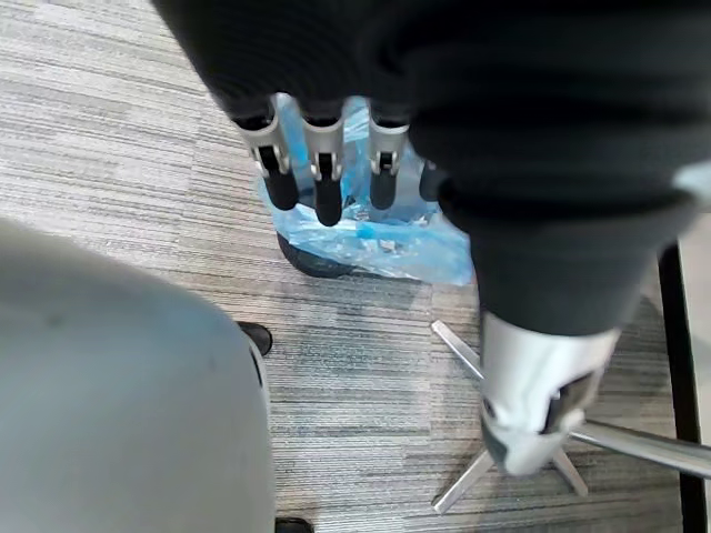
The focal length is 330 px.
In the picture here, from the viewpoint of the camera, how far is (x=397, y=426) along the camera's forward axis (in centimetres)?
59.1

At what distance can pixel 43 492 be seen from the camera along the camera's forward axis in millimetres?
67

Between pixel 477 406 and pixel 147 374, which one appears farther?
pixel 477 406

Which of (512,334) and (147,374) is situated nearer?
(512,334)

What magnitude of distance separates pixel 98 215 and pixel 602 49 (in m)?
0.660

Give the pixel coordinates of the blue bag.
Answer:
(367, 227)

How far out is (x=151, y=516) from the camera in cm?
8.8

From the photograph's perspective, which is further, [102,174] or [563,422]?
[102,174]

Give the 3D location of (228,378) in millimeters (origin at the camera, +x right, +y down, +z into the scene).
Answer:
(-57, 42, 139)

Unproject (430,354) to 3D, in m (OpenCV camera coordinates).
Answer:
(0.121, 0.148, 0.632)

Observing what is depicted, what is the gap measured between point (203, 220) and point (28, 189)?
0.819 ft

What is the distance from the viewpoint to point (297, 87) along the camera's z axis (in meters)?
0.068

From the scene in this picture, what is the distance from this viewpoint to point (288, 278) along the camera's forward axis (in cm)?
58.4

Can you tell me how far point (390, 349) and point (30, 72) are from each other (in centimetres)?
75.6

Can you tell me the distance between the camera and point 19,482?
0.211ft

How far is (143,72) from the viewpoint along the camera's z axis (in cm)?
58.5

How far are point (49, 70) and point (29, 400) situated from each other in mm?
746

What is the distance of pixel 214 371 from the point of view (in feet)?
0.429
